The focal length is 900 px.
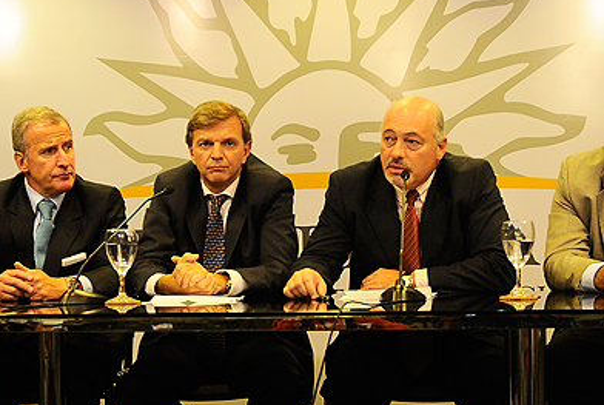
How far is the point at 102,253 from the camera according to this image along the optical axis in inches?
123

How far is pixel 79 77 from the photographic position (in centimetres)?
411

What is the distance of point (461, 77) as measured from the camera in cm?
397

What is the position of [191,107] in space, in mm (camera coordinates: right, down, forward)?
(-497, -430, 4069)

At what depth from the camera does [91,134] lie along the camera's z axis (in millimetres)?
4096

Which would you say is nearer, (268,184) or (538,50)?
(268,184)

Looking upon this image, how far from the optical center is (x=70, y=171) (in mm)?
3224

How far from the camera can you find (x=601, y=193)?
9.66 ft

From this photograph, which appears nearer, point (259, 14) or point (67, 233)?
point (67, 233)

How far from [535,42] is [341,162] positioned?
982 millimetres

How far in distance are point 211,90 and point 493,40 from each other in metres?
1.26

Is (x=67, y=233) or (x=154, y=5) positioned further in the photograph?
(x=154, y=5)

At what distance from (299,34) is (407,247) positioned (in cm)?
141

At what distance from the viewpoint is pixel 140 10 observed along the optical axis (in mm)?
4098

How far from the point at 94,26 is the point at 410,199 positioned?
1858 mm

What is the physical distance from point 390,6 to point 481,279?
1672 millimetres

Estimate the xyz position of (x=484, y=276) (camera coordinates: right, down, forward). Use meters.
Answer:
(0.56, 0.23, 2.79)

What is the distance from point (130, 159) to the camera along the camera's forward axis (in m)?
4.08

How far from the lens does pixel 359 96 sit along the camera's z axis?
4009 millimetres

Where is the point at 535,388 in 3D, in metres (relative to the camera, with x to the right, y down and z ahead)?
(0.56, 0.44, 2.15)

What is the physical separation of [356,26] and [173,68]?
2.76 feet
